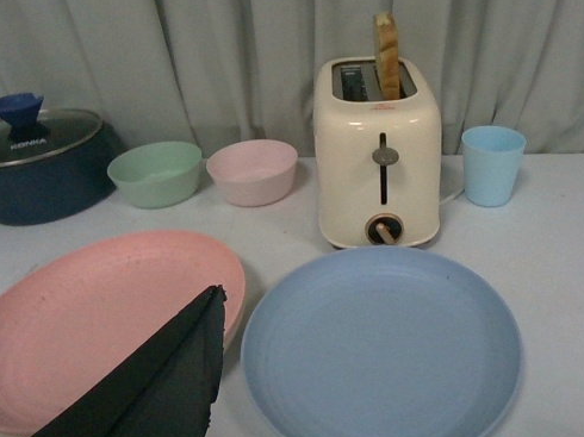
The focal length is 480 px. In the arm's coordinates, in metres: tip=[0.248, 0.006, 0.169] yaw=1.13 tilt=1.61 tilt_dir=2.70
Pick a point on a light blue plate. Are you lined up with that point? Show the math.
Light blue plate: pixel (381, 351)
Spot straight below the gripper: below the picture
Gap right in the picture: about 0.002 m
Gap up in the picture: about 0.212 m
Picture right, in the arm's axes = (cos(yaw), sin(yaw)) = (cos(1.13), sin(1.13)) = (0.427, 0.904)
Picture up, in the arm's axes = (-sin(yaw), cos(yaw)) = (-0.904, 0.427)
Move = gap right * picture right + gap up * picture up = 0.002 * (0.427, 0.904) + 0.212 * (-0.904, 0.427) = (-0.191, 0.092) m
Goal = tip + move = (0.248, 0.006) + (-0.191, 0.092) = (0.057, 0.098) m
Length of the move = sqrt((-0.191)^2 + 0.092^2) = 0.212 m
Lined up (within 0.02 m)? 0.212 >= 0.02, so no
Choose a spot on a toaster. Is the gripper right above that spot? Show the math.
Toaster: pixel (377, 145)
Spot straight below the gripper: below the picture
Gap right in the picture: about 0.003 m
Gap up in the picture: about 0.336 m
Picture right, in the arm's axes = (cos(yaw), sin(yaw)) = (cos(1.13), sin(1.13)) = (0.427, 0.904)
Picture up, in the arm's axes = (-sin(yaw), cos(yaw)) = (-0.904, 0.427)
Move = gap right * picture right + gap up * picture up = 0.003 * (0.427, 0.904) + 0.336 * (-0.904, 0.427) = (-0.302, 0.146) m
Goal = tip + move = (0.248, 0.006) + (-0.302, 0.146) = (-0.054, 0.152) m
Length of the move = sqrt((-0.302)^2 + 0.146^2) = 0.335 m
Lined up (within 0.02 m)? 0.335 >= 0.02, so no
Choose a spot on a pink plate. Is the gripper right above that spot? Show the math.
Pink plate: pixel (78, 316)
Spot straight below the gripper: below the picture
Gap right in the picture: about -0.282 m
Gap up in the picture: about 0.253 m
Picture right, in the arm's axes = (cos(yaw), sin(yaw)) = (cos(1.13), sin(1.13)) = (0.427, 0.904)
Picture up, in the arm's axes = (-sin(yaw), cos(yaw)) = (-0.904, 0.427)
Move = gap right * picture right + gap up * picture up = -0.282 * (0.427, 0.904) + 0.253 * (-0.904, 0.427) = (-0.349, -0.147) m
Goal = tip + move = (0.248, 0.006) + (-0.349, -0.147) = (-0.101, -0.141) m
Length of the move = sqrt((-0.349)^2 + (-0.147)^2) = 0.379 m
Lined up (within 0.02 m)? 0.379 >= 0.02, so no
